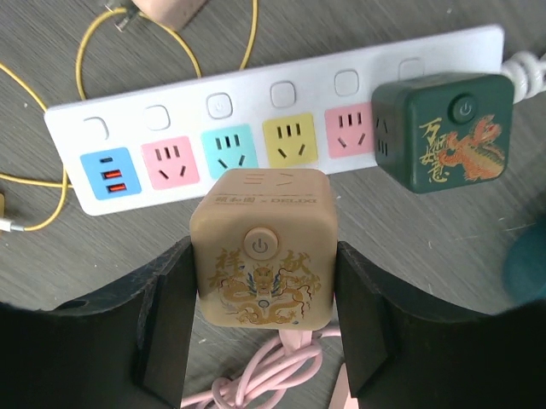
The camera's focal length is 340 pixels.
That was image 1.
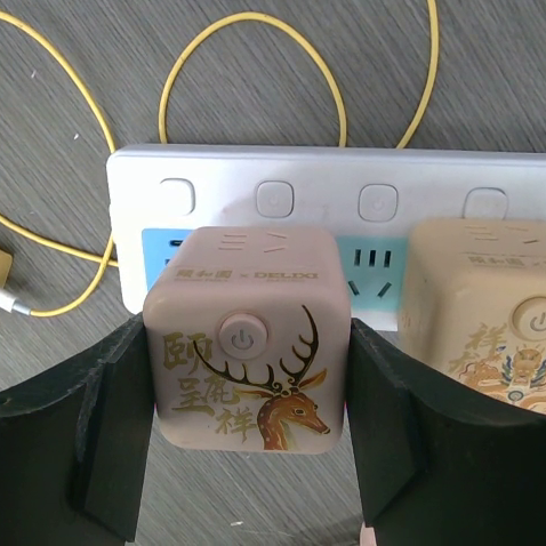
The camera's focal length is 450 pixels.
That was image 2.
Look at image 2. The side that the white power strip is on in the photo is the right.
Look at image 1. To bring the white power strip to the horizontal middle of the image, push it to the right.
